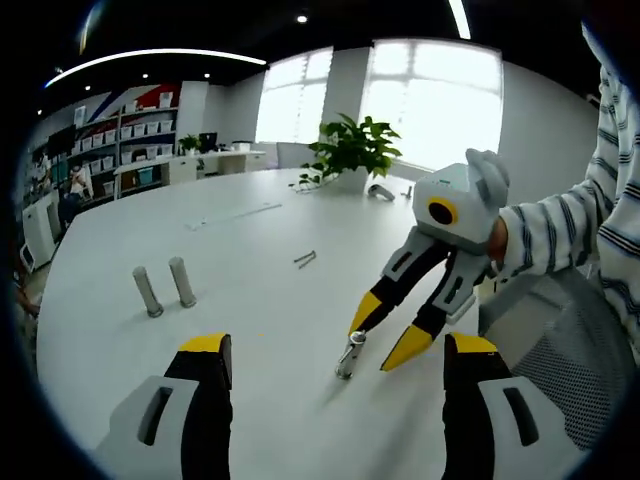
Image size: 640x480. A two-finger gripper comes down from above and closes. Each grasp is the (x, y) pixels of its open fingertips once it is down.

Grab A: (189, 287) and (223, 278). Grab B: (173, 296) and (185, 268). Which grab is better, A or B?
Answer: B

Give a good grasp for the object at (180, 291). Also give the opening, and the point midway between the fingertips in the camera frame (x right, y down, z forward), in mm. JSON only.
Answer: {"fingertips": [[173, 297], [189, 267]], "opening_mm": 62, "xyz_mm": [-188, 45, 210]}

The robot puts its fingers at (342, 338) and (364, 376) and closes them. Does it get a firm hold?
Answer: Yes

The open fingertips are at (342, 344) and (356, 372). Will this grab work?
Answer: Yes

